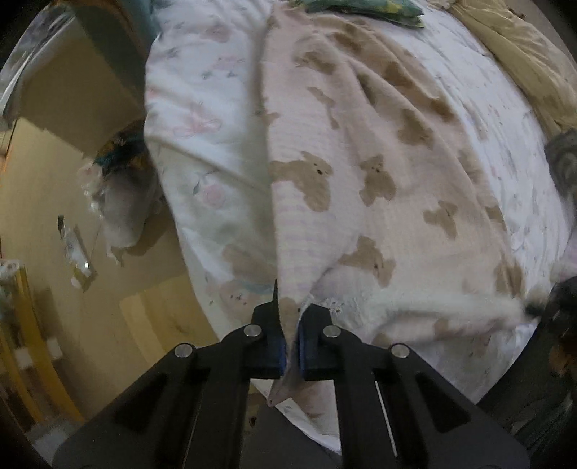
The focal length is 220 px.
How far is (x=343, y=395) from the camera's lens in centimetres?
5.2

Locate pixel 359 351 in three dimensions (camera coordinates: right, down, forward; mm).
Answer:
(25, 43, 68)

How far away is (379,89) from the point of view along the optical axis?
198 millimetres

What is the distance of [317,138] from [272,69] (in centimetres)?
9.8

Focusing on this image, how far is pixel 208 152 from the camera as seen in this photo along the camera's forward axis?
0.171 meters

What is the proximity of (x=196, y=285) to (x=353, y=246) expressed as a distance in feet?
0.455

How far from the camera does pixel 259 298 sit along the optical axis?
0.169m

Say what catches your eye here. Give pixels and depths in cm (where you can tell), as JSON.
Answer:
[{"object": "yellowish blanket", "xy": [522, 61]}, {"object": "wooden floor", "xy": [108, 288], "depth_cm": 55.4}, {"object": "green patterned cloth", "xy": [360, 7]}, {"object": "white floral sheet", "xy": [202, 108], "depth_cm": 18.0}]

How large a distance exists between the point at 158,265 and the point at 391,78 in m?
0.710

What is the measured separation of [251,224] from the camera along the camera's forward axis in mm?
172

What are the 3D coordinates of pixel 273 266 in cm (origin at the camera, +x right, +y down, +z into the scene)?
(-1.3, 2.7, 17.1)

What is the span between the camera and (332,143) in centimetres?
17.8

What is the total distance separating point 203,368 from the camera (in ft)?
0.201

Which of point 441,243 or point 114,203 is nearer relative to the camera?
point 441,243

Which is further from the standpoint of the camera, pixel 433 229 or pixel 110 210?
pixel 110 210

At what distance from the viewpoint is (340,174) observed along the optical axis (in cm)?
17.3

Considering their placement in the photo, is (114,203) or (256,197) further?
(114,203)

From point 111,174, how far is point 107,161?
0.053 m
